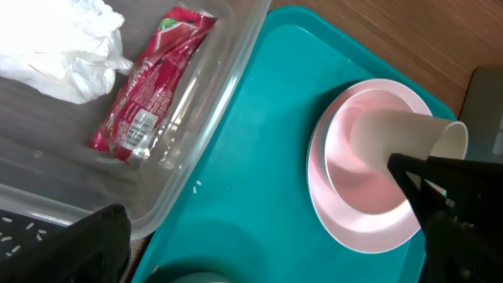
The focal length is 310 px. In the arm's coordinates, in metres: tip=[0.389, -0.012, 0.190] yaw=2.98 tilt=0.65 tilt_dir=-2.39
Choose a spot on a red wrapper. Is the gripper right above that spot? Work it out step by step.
Red wrapper: pixel (139, 109)
Spot straight below the gripper: (185, 158)
Error right in the picture ≈ -0.038 m
Error up in the picture ≈ 0.040 m
Picture right, in the arm's axes = (cos(yaw), sin(yaw)) = (cos(2.98), sin(2.98)) = (-0.987, 0.161)
Picture up, in the arm's axes = (-sin(yaw), cos(yaw)) = (-0.161, -0.987)
Move = error right × picture right + error up × picture up = -0.038 × (-0.987, 0.161) + 0.040 × (-0.161, -0.987) = (0.031, -0.046) m
New position = tip + move = (0.389, -0.012) + (0.031, -0.046) = (0.420, -0.058) m
Distance to move = √(0.031² + (-0.046)²) = 0.055 m
Lined up (within 0.02 m)? 0.055 ≥ 0.02, so no
